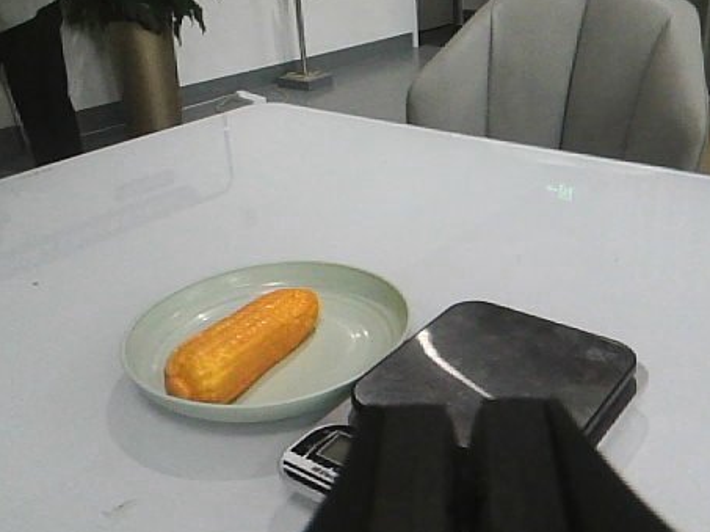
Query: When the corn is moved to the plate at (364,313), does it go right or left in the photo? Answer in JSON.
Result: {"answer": "right"}
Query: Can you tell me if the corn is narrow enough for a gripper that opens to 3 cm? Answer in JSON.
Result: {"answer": false}
